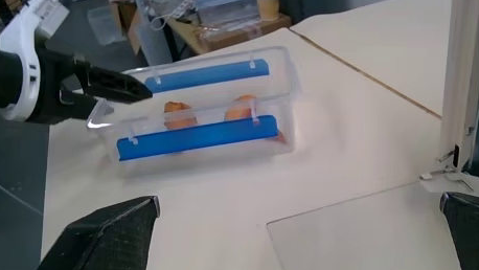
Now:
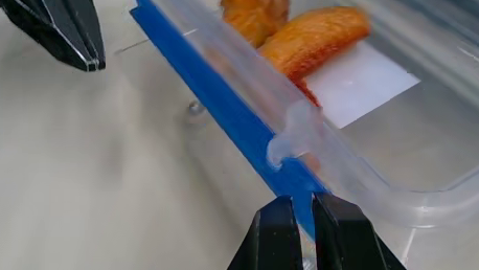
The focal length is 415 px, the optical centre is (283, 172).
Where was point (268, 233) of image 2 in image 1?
on the gripper
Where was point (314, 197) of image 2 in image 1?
on the gripper
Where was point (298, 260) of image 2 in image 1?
on the gripper
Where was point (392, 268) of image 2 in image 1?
on the gripper
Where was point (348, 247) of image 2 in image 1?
on the gripper
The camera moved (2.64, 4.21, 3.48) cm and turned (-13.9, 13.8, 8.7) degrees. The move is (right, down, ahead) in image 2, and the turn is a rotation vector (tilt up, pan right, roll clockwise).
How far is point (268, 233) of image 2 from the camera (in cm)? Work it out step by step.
Match in image 1: it moves with the camera, so can't triangulate
Depth by eye: about 7.5 cm
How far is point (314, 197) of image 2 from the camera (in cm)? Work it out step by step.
Match in image 1: it moves with the camera, so can't triangulate
Depth by eye: about 9.4 cm
